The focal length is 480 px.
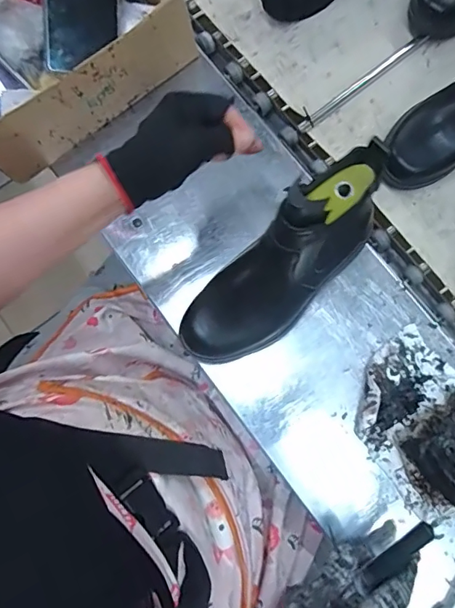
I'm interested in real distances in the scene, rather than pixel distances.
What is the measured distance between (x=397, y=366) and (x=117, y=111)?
1.412ft

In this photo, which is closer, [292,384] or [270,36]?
[292,384]

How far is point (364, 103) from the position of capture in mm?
596

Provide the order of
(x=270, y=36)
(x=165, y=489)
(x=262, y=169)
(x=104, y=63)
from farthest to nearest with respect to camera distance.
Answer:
(x=270, y=36) → (x=262, y=169) → (x=104, y=63) → (x=165, y=489)

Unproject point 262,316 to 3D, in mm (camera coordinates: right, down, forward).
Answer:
(36, 12, 473)

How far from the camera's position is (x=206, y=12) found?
2.080ft

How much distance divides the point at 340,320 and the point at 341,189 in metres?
0.159

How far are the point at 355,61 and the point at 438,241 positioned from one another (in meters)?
0.261

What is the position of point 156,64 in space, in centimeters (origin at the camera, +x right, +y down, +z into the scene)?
(-7.8, -27.0, 54.7)

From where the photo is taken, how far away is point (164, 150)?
0.390 m

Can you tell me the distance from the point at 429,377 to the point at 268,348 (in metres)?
0.175

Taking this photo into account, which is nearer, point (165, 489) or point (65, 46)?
point (165, 489)

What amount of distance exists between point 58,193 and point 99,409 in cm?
17.2

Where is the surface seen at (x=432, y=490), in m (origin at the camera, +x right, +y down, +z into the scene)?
(0.202, 0.183, 0.456)

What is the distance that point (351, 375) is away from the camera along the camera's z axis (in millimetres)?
506

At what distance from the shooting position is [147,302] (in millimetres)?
585

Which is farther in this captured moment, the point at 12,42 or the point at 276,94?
the point at 276,94

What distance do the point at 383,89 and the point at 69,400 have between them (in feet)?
1.702

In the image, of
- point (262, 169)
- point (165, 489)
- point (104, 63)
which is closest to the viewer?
point (165, 489)

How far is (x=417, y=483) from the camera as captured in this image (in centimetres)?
46.1

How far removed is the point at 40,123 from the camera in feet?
1.672

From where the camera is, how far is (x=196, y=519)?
369 mm

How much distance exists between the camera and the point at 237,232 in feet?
1.797
